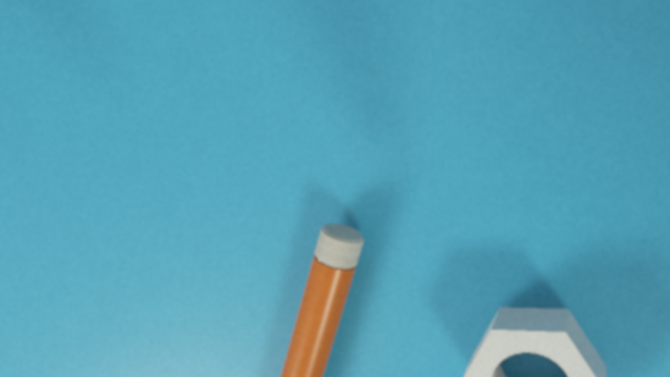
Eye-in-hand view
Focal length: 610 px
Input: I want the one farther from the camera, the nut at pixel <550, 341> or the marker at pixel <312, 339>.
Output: The marker.
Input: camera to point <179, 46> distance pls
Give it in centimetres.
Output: Approx. 23.5 cm.
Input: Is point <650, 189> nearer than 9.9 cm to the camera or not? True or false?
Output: False.
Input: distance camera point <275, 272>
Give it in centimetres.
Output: Approx. 23.6 cm.
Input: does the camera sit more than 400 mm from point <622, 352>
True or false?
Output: False.
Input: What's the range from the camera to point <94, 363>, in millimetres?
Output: Approx. 281 mm.
